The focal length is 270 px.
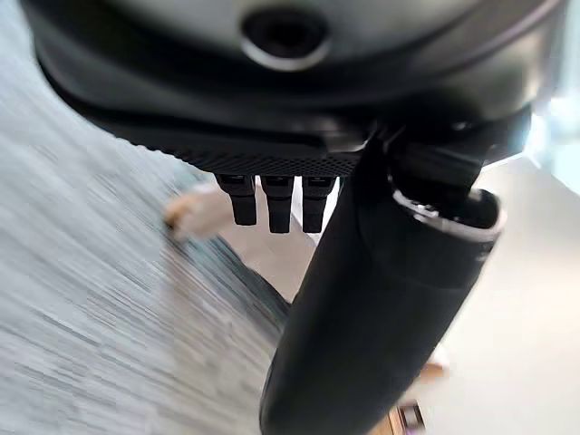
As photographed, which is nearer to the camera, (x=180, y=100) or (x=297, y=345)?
(x=180, y=100)

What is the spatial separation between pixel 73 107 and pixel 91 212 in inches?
34.04

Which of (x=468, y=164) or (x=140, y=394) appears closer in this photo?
(x=468, y=164)

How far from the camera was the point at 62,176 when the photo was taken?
0.723m

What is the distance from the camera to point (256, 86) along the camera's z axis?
62 mm

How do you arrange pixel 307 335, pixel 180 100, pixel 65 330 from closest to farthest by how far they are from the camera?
pixel 180 100 < pixel 307 335 < pixel 65 330

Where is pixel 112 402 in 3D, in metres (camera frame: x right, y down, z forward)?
(-0.426, 0.391, 0.612)

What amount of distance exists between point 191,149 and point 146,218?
0.976m

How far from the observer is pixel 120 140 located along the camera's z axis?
95.8 centimetres

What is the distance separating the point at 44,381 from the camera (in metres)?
0.517

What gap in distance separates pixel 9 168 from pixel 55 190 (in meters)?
0.098

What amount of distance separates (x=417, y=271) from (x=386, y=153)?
0.106 ft

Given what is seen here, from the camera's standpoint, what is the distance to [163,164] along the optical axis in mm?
1128

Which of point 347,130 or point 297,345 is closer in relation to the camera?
point 347,130

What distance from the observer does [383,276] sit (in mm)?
74

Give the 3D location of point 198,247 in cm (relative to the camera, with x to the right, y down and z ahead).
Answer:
(-42.6, 8.1, 112.2)

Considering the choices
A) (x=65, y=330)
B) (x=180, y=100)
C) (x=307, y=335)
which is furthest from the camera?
(x=65, y=330)

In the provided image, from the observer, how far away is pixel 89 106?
0.217 feet

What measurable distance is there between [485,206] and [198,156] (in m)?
0.089

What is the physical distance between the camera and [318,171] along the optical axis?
0.118 m

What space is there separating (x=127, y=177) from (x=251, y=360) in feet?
2.743

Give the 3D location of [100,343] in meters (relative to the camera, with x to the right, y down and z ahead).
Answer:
(-0.473, 0.269, 0.639)

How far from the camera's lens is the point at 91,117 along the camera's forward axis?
0.227ft
